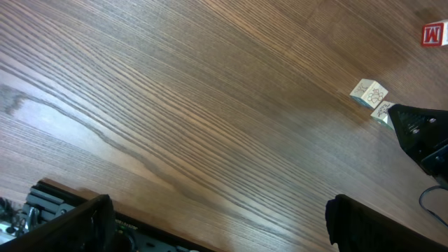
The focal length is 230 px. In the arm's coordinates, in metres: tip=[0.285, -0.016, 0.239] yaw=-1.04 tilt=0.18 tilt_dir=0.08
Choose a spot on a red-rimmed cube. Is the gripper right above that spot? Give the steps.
Red-rimmed cube: pixel (435, 38)
Going straight down, the gripper lands at: (210, 99)
Offset right in the image ≈ 0.314 m
Offset up in the image ≈ 0.088 m
Image right, in the arm's axes = (cos(yaw), sin(yaw)) = (cos(-1.04), sin(-1.04)) = (0.506, -0.862)
Image up, in the arm's axes = (-sin(yaw), cos(yaw)) = (0.862, 0.506)
Move = offset right * image right + offset up * image up = 0.314 * (0.506, -0.862) + 0.088 * (0.862, 0.506) = (0.235, -0.226) m
Target = tip + move = (0.285, -0.016) + (0.235, -0.226) = (0.520, -0.242) m
Length of the move = sqrt(0.235^2 + (-0.226)^2) = 0.326 m
Lined up (within 0.02 m)? 0.326 >= 0.02, so no
